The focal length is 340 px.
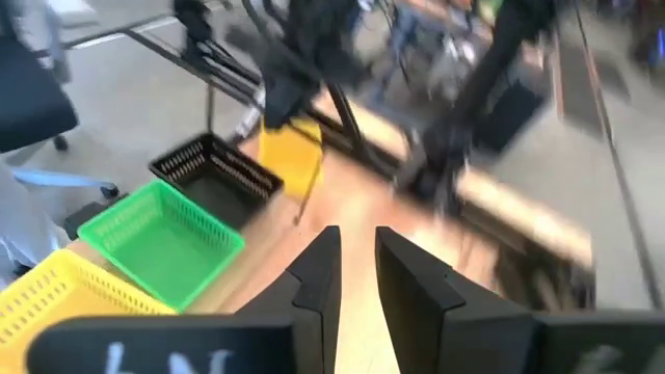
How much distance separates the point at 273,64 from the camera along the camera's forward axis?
0.29 m

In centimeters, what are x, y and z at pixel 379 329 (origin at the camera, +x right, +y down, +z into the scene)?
(7.0, 21.4, 49.0)

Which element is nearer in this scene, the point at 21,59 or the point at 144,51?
the point at 21,59

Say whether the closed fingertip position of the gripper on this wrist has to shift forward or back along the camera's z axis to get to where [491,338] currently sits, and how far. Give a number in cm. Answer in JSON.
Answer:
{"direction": "back", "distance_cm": 6.3}

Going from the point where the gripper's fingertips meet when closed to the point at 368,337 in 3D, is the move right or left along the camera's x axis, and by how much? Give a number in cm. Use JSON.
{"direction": "right", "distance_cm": 4.1}

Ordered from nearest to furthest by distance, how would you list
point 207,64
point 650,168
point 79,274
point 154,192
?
point 79,274, point 154,192, point 207,64, point 650,168

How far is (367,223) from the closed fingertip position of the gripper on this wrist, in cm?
51.5

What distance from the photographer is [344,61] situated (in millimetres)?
343

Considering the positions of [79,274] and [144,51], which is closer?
[79,274]

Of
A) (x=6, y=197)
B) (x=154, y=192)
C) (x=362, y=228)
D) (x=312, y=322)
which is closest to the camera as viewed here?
(x=312, y=322)

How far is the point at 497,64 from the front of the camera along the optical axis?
1.625ft

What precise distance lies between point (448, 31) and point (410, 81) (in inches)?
23.82

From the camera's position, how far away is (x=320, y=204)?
0.62m

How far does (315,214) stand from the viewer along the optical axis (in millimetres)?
598

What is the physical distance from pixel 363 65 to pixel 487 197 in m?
0.56

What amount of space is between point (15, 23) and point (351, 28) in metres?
1.03

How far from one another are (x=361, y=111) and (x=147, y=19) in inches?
73.81

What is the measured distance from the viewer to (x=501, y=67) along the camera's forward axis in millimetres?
494

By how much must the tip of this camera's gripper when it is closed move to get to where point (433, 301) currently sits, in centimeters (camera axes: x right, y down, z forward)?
(0.9, 0.4, -4.6)

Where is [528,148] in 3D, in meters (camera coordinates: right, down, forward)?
(1.555, -0.295, 2.613)

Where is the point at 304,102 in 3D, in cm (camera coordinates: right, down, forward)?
(-3.1, -9.5, 37.9)

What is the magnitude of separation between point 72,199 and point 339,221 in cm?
118.7

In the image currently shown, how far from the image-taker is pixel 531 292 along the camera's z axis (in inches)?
24.07

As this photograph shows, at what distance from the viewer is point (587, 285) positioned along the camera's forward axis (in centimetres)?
63.8

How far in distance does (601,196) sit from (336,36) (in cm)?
291.1

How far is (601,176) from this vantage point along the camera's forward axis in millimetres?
2656

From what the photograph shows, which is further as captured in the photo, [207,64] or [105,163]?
[105,163]
